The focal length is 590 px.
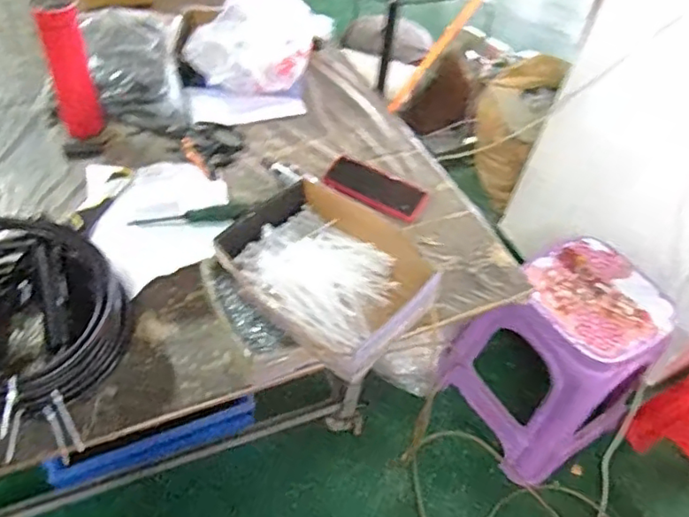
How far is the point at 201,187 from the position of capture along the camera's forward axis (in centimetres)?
93.1

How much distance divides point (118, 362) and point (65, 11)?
0.54m

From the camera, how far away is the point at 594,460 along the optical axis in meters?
1.53

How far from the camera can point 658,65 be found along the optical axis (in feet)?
4.15

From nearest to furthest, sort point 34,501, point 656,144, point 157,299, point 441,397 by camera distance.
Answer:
point 157,299
point 34,501
point 656,144
point 441,397

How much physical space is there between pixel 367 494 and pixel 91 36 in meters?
1.18

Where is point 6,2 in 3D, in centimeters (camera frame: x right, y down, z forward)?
(-75.3, -57.1, 126.5)

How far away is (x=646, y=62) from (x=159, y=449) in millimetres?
1360

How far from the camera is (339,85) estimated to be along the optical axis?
1.17 m

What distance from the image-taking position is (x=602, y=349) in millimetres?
1211

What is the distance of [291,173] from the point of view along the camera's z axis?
3.058 ft

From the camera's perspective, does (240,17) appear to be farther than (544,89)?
No

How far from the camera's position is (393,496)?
142.6cm

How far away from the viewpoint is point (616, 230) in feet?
4.82

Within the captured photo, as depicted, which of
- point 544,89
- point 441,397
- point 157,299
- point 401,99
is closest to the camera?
point 157,299

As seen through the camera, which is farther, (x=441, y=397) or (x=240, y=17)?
(x=441, y=397)

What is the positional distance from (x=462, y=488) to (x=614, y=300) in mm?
602

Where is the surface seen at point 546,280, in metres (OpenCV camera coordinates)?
(0.444, 0.048, 1.333)

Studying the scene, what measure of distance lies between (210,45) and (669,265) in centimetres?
107.3

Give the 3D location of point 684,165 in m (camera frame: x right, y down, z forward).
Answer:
(0.713, -0.195, 1.289)

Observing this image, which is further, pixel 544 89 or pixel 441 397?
pixel 544 89

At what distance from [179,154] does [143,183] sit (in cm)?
10.0

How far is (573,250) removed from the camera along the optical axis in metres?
1.40
